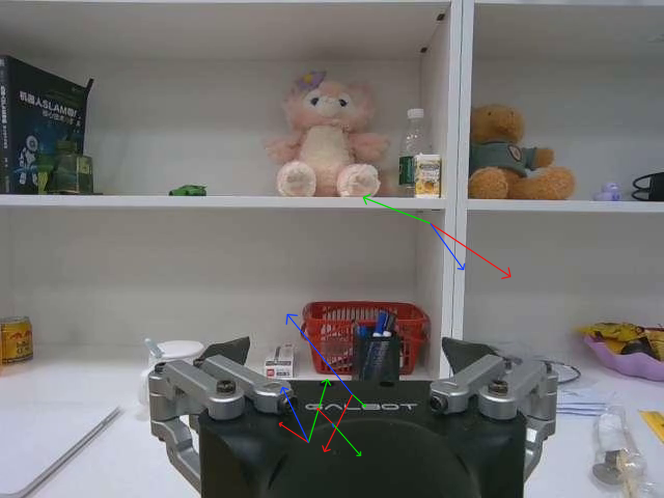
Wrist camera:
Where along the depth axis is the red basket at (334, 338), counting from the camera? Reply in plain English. The red basket at (334, 338) appears at a camera distance of 785 mm.
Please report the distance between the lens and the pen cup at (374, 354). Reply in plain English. The range from the camera to the pen cup at (374, 354) is 694 mm.
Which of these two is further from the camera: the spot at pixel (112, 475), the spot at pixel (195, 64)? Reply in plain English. Seen from the camera, of the spot at pixel (112, 475) and the spot at pixel (195, 64) the further one is the spot at pixel (195, 64).
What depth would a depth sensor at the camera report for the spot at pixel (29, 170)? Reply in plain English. The distance between the lens and the spot at pixel (29, 170) is 797 mm.
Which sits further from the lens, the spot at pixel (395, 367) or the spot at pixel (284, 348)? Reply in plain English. Of the two, the spot at pixel (284, 348) and the spot at pixel (395, 367), the farther is the spot at pixel (284, 348).
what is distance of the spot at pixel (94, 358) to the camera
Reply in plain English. The distance between the camera and the spot at pixel (94, 358) comes out to 880 mm.
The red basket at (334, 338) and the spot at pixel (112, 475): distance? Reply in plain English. From the red basket at (334, 338) to the spot at pixel (112, 475) it is 420 mm.
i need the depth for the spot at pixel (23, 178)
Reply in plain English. The camera is separated from the spot at pixel (23, 178) by 785 mm.
